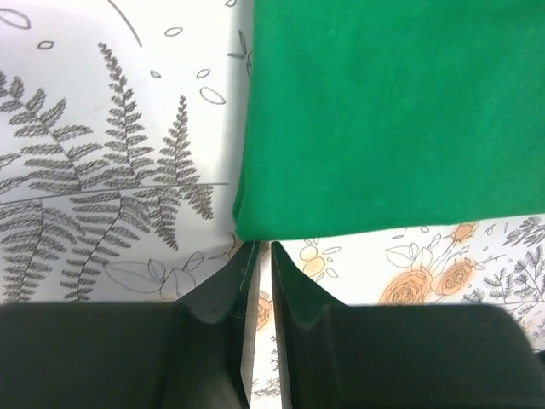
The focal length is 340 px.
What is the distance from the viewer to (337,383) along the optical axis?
0.038 metres

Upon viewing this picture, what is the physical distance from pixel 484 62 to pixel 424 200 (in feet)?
0.224

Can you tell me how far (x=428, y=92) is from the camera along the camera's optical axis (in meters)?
0.146

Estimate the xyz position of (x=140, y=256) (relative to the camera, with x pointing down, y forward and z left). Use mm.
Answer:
(20, 135, 51)

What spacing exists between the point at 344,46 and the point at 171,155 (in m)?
0.077

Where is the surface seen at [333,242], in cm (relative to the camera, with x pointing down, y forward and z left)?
(1.8, 16.8, -3.4)

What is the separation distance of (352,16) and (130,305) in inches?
5.00

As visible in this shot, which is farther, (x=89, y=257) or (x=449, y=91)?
(x=449, y=91)

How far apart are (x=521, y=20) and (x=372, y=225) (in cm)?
11.1

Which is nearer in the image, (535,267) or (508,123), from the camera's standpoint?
(508,123)

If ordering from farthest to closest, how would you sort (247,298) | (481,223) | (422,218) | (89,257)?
1. (481,223)
2. (422,218)
3. (89,257)
4. (247,298)

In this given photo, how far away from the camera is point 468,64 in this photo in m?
0.147

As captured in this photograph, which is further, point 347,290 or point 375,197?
point 347,290

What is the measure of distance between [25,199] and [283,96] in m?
0.097

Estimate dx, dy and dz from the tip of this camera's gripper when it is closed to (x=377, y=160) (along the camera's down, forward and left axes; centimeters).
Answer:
(-4.0, 0.4, -5.3)

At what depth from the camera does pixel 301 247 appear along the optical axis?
0.162 m

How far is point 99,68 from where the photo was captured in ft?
0.340

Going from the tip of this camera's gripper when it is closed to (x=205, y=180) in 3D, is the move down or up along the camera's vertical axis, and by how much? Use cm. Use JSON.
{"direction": "up", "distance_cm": 2.9}

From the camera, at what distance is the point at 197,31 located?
0.109 metres

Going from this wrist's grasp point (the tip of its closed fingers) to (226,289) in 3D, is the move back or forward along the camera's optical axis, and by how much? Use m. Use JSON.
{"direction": "back", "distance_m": 0.060}

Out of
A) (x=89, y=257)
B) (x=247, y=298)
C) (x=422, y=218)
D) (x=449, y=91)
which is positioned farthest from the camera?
(x=422, y=218)

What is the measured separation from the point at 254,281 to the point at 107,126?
0.079 meters

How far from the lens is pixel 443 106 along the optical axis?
0.152m

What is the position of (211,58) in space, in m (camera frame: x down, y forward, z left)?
(-0.051, 0.114, 0.019)

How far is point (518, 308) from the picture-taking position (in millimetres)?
272

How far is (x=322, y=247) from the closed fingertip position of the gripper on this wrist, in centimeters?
3.5

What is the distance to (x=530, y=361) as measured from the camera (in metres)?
0.030
